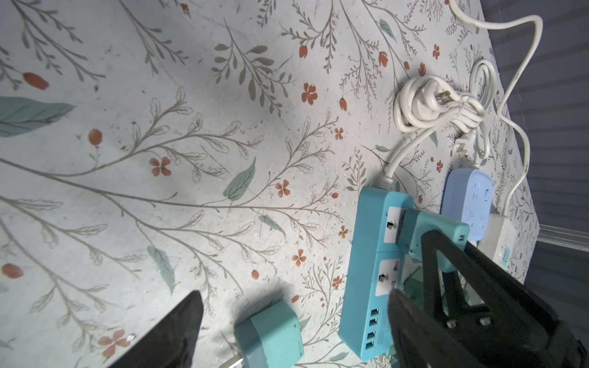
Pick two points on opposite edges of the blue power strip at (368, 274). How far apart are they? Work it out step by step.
Actual span: about 5.5 cm
Opposite edges: (347, 271), (401, 279)
Apparent span = sqrt((401 - 347)^2 + (279 - 271)^2) = 55 px
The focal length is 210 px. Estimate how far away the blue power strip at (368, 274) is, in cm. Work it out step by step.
Distance = focal length * actual span / apparent span = 210 * 5.5 / 55 = 21.0 cm
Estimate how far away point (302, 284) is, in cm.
19.4
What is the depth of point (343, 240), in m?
0.215
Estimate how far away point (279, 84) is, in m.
0.164
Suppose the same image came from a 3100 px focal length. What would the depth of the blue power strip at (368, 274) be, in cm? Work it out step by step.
Distance = focal length * actual span / apparent span = 3100 * 5.5 / 55 = 310.0 cm
